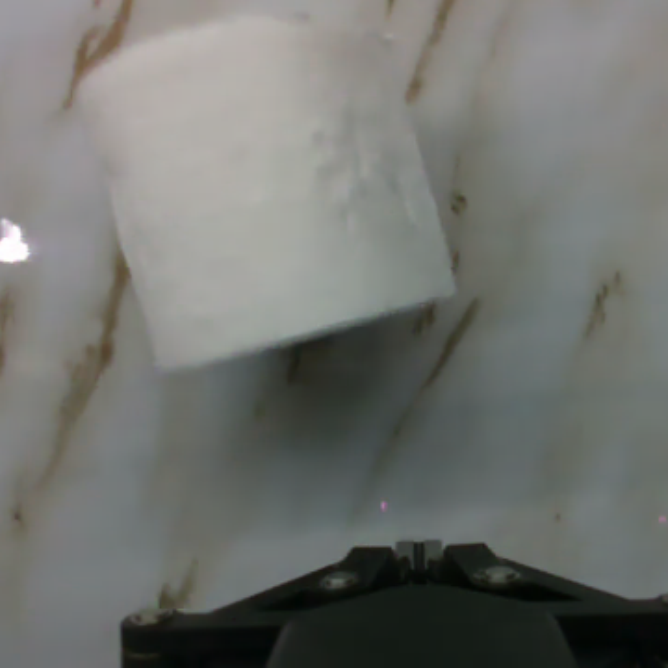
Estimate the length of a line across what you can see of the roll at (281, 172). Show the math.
Actual size ≈ 11.2 cm
Opposite edges: (115, 221), (415, 134)
Size in the image = √((415 - 115)² + (221 - 134)²) = 312 px
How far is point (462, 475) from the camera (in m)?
0.373
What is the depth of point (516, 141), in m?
0.360
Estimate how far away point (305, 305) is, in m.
0.270
